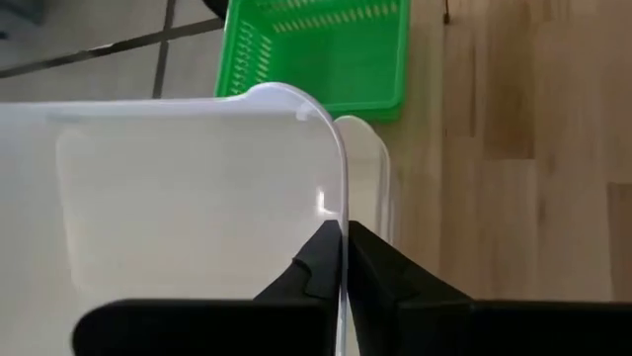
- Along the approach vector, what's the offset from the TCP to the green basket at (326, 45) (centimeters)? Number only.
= 27.8
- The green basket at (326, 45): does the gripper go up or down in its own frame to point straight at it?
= up
